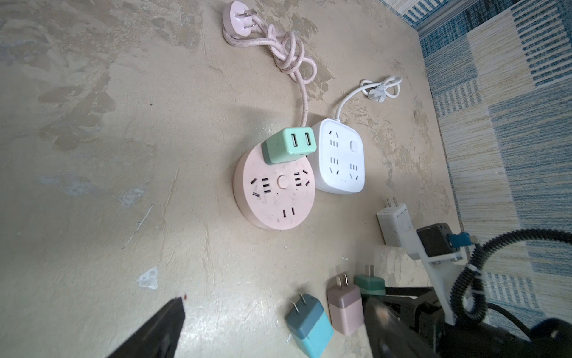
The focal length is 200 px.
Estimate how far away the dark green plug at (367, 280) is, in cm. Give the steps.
Actual size ≈ 4.2 cm
Edges: (354, 280), (384, 280)
Apparent size = 384 - 354 = 30 px
Distance = focal length · actual size / apparent size = 200 · 4.2 / 30 = 28.0 cm
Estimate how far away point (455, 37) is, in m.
0.600
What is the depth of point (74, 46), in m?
0.179
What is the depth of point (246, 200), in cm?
20.6
